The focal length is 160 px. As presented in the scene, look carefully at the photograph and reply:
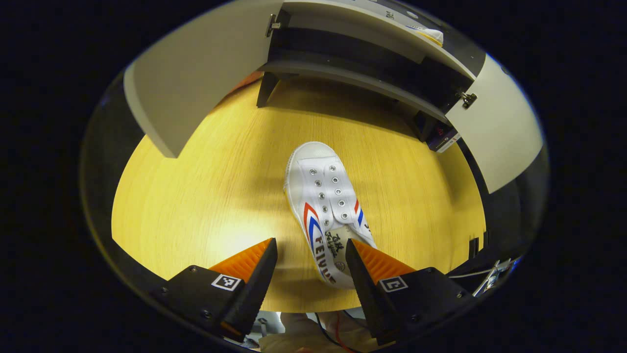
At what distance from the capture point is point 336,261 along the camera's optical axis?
0.155 metres

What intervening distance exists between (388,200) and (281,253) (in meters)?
0.199

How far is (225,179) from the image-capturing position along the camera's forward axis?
0.213 meters

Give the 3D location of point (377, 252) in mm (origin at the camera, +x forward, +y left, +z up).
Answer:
(117, -56, -75)

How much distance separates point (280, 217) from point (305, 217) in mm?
50

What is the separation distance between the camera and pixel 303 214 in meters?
0.174

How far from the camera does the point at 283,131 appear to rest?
0.917ft

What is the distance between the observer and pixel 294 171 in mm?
198

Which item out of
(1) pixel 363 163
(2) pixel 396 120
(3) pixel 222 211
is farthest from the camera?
(2) pixel 396 120

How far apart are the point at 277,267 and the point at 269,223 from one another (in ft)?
0.227

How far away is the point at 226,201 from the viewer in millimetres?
198

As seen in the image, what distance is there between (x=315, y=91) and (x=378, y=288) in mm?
464

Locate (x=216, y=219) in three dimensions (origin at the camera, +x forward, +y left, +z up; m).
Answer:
(0.182, 0.136, -0.066)

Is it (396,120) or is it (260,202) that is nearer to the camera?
(260,202)

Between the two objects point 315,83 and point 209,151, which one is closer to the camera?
point 209,151

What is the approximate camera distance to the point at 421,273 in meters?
0.063

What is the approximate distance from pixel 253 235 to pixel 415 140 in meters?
0.460

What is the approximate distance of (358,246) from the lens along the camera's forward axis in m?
0.130

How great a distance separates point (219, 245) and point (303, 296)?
0.453 ft

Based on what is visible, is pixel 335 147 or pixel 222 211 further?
pixel 335 147

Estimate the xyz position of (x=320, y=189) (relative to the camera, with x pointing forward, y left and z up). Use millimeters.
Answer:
(189, -8, -16)

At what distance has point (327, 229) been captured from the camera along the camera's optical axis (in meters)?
0.173

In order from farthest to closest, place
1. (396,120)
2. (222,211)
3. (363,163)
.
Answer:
(396,120)
(363,163)
(222,211)
